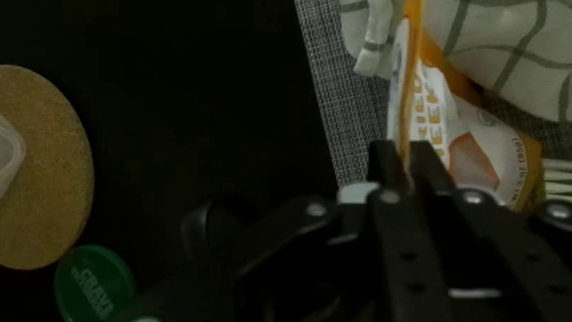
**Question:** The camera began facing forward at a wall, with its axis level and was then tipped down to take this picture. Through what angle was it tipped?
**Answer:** Around 64 deg

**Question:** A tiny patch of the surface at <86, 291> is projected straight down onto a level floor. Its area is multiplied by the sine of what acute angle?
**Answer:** Around 89 deg

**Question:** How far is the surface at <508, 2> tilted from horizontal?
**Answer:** Around 34 deg

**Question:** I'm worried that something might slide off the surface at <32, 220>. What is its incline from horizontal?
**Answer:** Around 3 deg

